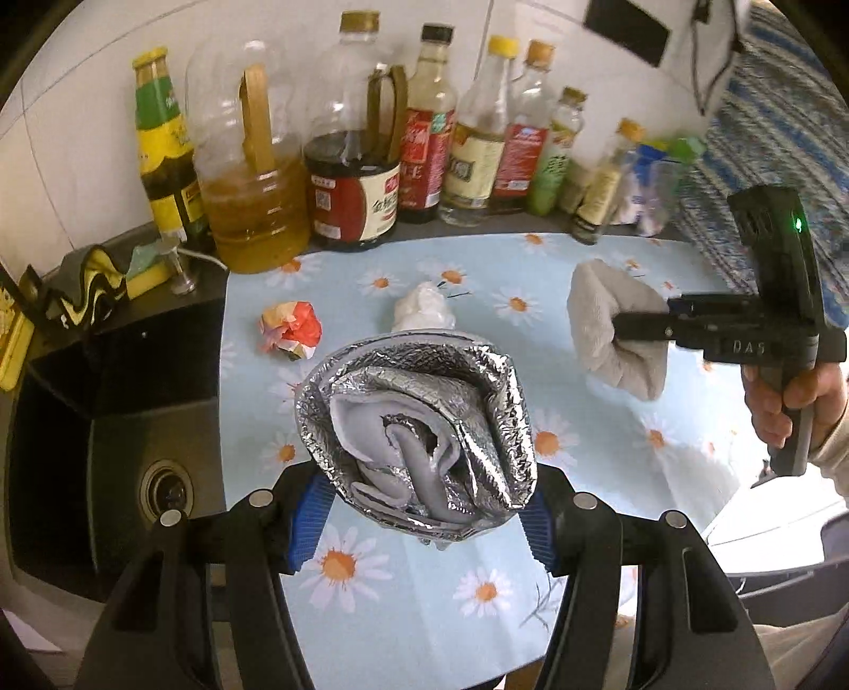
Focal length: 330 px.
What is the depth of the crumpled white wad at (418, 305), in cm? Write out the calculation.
Actual span ≈ 4.6 cm
Endpoints: (394, 307), (448, 304)
Span in pixels = √((448 - 394)² + (307 - 304)²) = 54 px
Depth = focal length × actual span / span in pixels = 330 × 4.6 / 54 = 28.1 cm
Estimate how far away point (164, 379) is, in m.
0.35
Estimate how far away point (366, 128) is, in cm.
25.4
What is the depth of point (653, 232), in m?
0.49
